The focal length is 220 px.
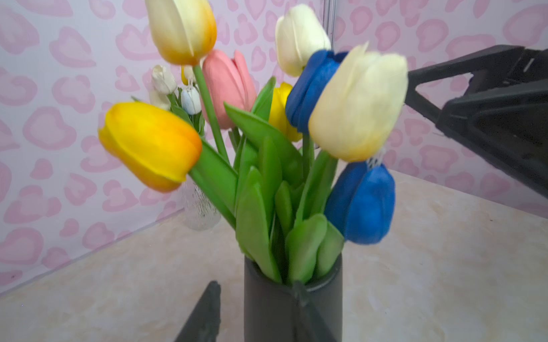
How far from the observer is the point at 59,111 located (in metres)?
0.37

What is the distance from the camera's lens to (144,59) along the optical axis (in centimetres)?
43.7

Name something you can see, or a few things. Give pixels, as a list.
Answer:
- yellow tulip (153,146)
- vase (263,318)

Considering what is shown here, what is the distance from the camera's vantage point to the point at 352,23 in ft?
2.42

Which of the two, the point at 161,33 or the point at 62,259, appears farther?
the point at 62,259

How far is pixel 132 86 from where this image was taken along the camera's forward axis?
43.5cm

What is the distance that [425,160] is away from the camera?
2.381 ft

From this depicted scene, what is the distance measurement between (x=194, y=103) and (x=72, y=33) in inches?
9.80

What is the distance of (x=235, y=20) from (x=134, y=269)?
0.58 metres

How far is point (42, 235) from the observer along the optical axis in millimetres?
395

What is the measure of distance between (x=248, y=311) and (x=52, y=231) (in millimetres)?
485

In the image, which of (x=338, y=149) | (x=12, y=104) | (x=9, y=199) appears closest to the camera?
(x=338, y=149)

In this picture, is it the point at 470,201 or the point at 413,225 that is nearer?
the point at 413,225

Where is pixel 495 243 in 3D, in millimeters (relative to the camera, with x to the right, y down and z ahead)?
(419, 129, 473)

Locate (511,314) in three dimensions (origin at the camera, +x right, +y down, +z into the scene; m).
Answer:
(0.332, 0.188, 0.355)

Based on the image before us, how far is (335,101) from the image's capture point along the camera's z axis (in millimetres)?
98

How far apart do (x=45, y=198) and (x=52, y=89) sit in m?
0.19

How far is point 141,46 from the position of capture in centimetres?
42.8
